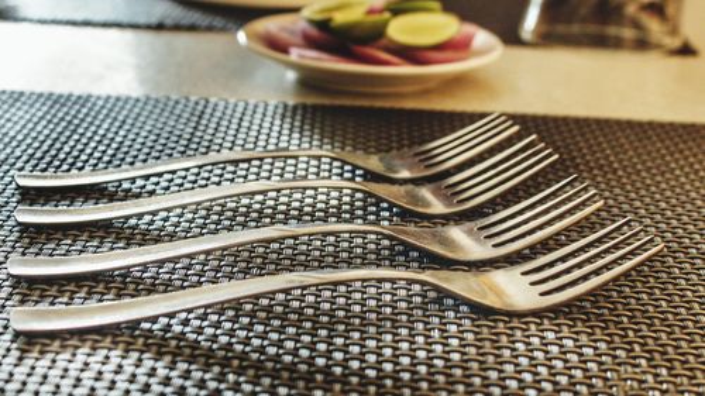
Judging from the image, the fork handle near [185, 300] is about 14.1 centimeters long.
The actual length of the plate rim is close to 13.9 centimeters.
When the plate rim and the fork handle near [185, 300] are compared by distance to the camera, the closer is the fork handle.
